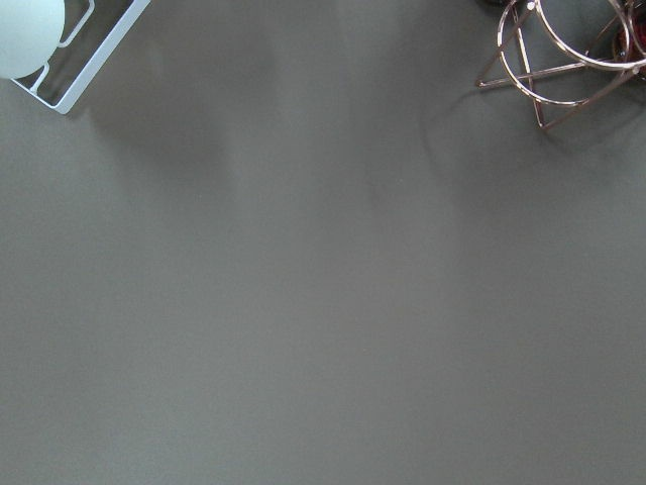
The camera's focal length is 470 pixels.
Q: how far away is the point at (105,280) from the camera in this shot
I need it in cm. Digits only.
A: 41.6
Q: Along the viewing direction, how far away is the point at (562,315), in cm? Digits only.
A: 39.5
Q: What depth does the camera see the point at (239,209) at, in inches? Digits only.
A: 16.4
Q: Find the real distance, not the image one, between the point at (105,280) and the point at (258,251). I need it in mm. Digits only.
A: 139
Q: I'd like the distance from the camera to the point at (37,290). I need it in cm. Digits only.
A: 41.7
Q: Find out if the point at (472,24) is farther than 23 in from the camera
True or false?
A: False
